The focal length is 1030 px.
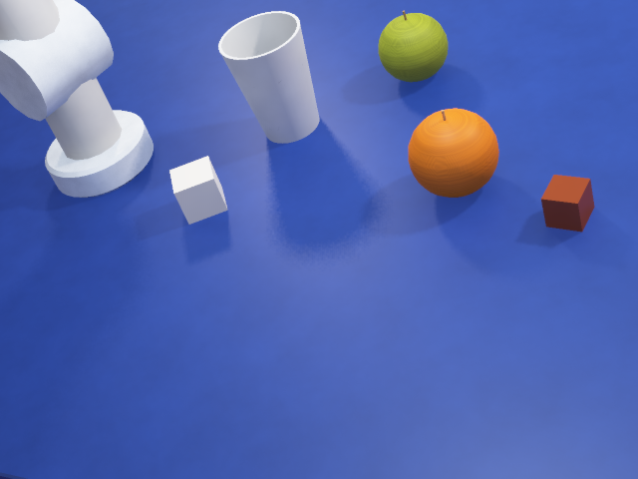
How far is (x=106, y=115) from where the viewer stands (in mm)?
1069

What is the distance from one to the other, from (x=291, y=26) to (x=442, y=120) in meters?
0.22

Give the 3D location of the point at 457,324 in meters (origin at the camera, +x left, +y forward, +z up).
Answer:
(-0.108, 0.808, -0.067)

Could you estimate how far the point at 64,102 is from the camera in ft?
3.38

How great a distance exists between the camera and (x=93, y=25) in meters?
1.02

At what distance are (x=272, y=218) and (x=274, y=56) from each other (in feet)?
0.50

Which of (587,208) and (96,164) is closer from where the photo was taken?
(587,208)

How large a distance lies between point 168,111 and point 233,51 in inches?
6.50

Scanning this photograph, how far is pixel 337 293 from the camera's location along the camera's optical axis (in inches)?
34.32

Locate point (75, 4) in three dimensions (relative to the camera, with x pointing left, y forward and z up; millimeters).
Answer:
(241, 1021, 232)

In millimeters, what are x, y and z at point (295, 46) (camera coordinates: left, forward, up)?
(23, 992, 186)

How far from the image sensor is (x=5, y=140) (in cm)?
123.0

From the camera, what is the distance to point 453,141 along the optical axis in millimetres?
870

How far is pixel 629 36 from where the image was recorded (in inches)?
40.43

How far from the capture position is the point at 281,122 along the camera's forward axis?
3.402 feet

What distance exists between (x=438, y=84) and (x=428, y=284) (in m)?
0.29

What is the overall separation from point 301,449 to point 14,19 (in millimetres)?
505

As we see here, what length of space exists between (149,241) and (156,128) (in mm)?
199

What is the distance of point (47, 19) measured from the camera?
994 millimetres
